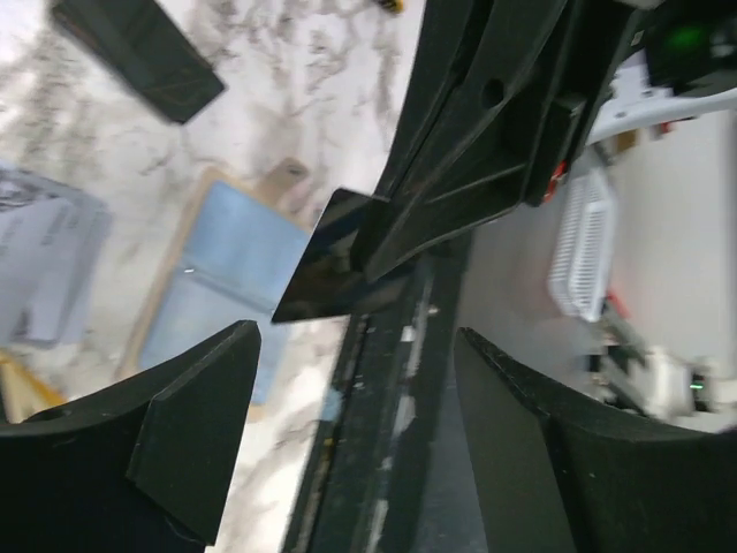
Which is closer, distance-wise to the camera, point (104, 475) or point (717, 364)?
point (104, 475)

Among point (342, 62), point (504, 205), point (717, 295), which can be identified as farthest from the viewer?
point (717, 295)

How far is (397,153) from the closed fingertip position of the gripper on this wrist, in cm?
7.0

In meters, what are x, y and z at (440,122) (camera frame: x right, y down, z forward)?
(0.024, -0.056, 0.158)

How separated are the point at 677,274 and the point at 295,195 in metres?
2.397

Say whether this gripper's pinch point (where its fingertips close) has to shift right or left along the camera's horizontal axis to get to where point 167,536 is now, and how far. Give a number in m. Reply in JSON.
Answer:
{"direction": "left", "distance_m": 0.033}

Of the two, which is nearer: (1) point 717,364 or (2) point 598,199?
(2) point 598,199

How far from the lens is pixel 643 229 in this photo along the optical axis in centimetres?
238.9

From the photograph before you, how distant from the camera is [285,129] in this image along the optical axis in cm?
37.3

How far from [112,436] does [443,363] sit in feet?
1.460

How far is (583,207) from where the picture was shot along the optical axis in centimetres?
76.6

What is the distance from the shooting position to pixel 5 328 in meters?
0.227

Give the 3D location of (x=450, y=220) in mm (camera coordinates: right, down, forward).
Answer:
(33, -26, 189)

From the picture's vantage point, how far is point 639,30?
182 millimetres

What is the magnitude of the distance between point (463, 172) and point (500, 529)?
127 mm

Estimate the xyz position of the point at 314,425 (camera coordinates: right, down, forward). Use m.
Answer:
(-0.046, 0.117, 0.366)

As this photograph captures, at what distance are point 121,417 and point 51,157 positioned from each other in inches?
9.80

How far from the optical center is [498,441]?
0.096 meters

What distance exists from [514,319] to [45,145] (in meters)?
0.538

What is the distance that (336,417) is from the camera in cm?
39.1

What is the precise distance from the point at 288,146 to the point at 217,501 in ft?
1.024

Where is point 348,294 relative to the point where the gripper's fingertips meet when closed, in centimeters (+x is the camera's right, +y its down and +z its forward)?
(-0.3, -1.4, 3.2)

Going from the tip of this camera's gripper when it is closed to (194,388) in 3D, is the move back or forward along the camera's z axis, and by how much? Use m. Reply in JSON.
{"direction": "back", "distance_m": 0.053}

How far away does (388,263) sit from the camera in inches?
7.07

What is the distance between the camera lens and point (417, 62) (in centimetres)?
16.1

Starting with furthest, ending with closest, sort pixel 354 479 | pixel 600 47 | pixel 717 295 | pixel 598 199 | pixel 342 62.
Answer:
1. pixel 717 295
2. pixel 598 199
3. pixel 342 62
4. pixel 354 479
5. pixel 600 47

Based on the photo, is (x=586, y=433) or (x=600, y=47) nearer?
(x=586, y=433)
